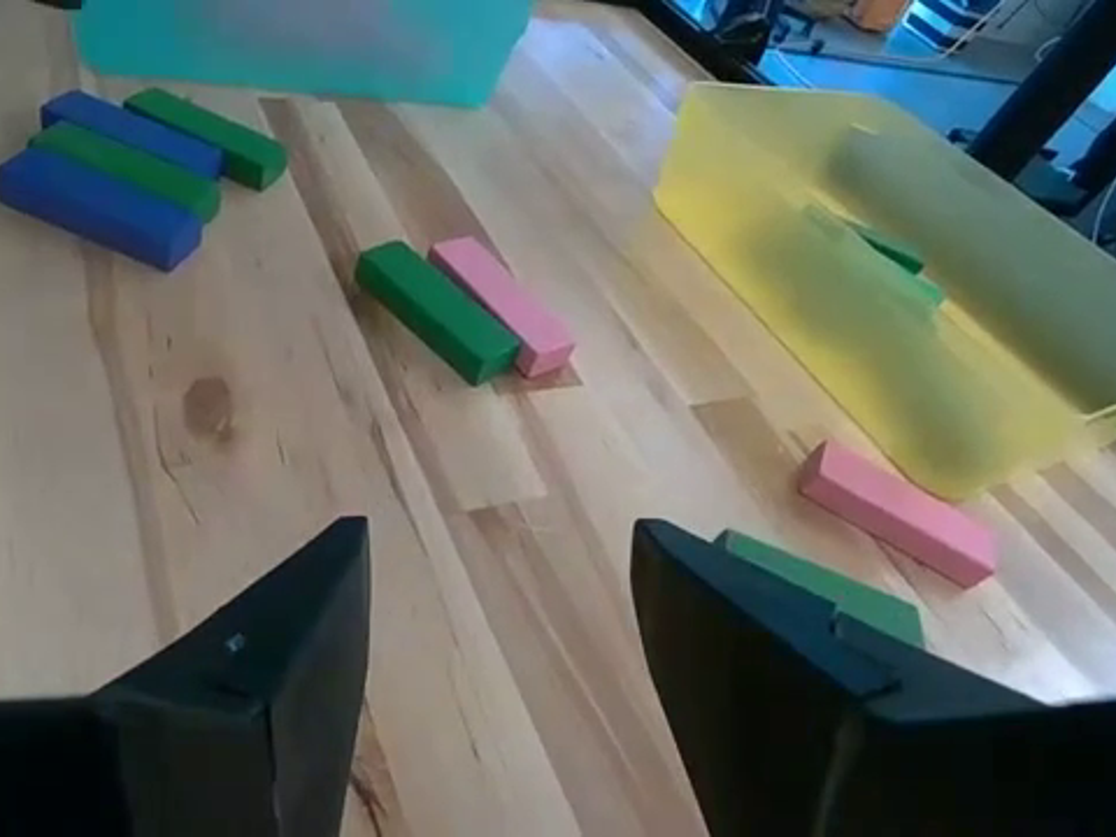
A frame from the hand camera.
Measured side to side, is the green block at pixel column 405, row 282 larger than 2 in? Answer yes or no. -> no
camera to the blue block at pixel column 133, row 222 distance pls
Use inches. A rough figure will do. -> 12
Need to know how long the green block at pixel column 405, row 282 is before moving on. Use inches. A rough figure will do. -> 3
